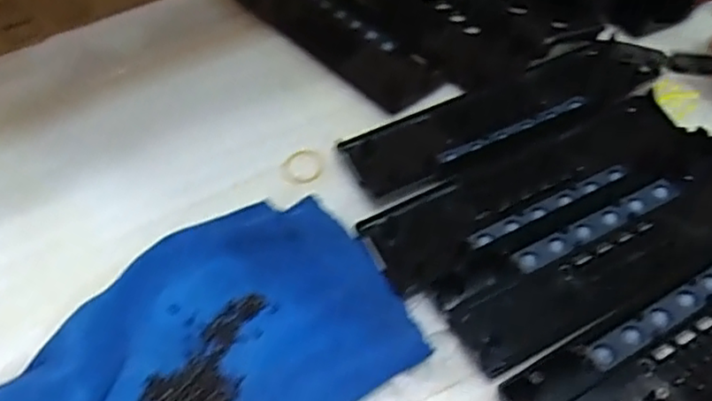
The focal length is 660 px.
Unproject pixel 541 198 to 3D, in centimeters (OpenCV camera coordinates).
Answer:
(12.5, -0.1, 44.4)

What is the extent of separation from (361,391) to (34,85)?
41.3 centimetres

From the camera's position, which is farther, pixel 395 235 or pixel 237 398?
pixel 395 235

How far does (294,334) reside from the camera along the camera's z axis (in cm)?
39.7

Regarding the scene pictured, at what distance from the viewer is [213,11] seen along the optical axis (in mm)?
630

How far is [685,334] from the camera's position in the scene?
0.369 m

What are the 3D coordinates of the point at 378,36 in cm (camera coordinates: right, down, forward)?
(1.9, -14.1, 57.1)

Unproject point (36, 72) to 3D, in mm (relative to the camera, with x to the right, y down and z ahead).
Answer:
(-279, -112, 591)

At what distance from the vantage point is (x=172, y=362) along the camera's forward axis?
388mm

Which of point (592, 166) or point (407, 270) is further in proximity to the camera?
point (592, 166)

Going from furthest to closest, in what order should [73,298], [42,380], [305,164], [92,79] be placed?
[92,79] → [305,164] → [73,298] → [42,380]

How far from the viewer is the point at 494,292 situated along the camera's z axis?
1.302ft

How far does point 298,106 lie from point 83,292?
0.216 metres

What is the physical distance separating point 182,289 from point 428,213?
0.544 ft

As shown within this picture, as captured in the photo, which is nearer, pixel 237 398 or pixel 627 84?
pixel 237 398

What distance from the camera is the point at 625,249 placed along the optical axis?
1.352 ft

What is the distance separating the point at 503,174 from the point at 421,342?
0.137 m

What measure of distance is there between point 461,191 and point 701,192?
158mm

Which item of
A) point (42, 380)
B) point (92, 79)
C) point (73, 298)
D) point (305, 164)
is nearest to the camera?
point (42, 380)

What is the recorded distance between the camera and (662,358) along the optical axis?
1.188 feet

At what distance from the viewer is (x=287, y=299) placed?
1.339 feet

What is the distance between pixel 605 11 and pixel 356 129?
0.753 feet

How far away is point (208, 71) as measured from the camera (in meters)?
0.583
